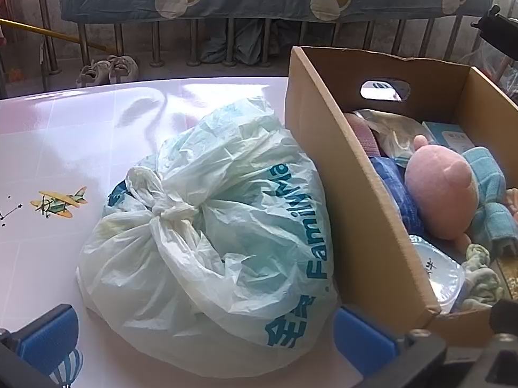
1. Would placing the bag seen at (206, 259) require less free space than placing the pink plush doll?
no
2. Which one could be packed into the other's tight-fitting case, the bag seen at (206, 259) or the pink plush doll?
the pink plush doll
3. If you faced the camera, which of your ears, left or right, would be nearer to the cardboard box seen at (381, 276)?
left
